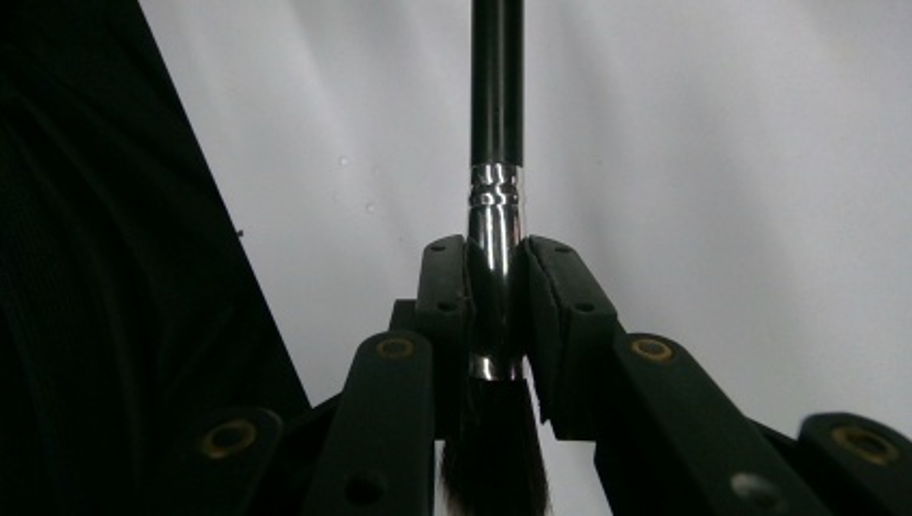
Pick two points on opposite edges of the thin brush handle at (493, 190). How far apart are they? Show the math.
True size ≈ 1.0 cm
Endpoints: (472, 190), (521, 190)
Size in the image = 521 - 472 = 49 px
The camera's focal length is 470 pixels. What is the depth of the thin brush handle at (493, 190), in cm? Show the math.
Distance = focal length × true size / size in the image = 470 × 1.0 / 49 = 9.6 cm
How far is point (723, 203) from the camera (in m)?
0.174
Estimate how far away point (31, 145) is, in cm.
25.4
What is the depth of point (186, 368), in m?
0.268
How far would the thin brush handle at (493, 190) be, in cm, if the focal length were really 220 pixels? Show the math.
Distance = focal length × true size / size in the image = 220 × 1.0 / 49 = 4.5 cm
